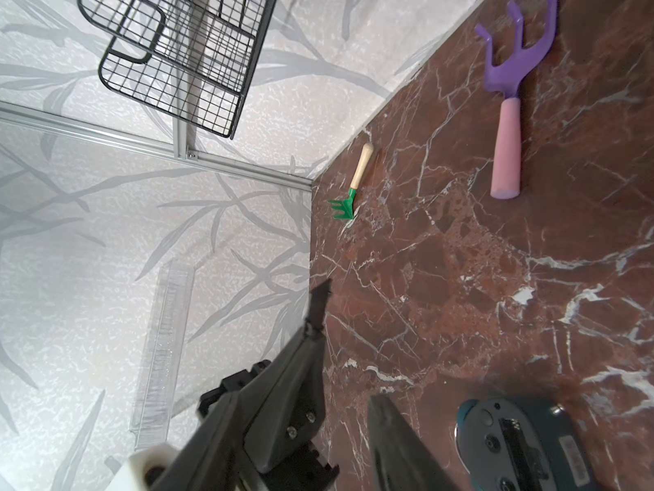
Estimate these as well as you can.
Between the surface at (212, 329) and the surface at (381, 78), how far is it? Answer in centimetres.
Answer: 67.7 centimetres.
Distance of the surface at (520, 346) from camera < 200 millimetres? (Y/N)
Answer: N.
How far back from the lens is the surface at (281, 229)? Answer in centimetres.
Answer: 85.5 centimetres.
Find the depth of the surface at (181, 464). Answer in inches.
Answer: 2.4 inches.
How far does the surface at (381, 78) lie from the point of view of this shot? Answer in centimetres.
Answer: 55.2 centimetres.
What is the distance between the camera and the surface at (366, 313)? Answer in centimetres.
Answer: 53.5 centimetres.
